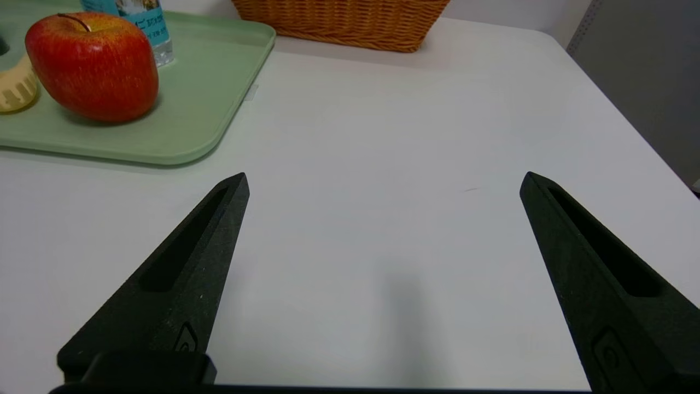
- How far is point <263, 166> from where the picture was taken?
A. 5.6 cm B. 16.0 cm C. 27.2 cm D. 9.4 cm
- C. 27.2 cm
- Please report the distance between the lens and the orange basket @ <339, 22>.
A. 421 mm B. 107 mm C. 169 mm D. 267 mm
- A. 421 mm
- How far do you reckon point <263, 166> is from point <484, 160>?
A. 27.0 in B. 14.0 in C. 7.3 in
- C. 7.3 in
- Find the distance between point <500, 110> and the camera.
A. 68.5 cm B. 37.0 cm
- B. 37.0 cm
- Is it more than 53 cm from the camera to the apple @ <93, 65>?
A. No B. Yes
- A. No
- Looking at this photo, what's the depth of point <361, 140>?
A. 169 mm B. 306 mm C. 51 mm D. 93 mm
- B. 306 mm
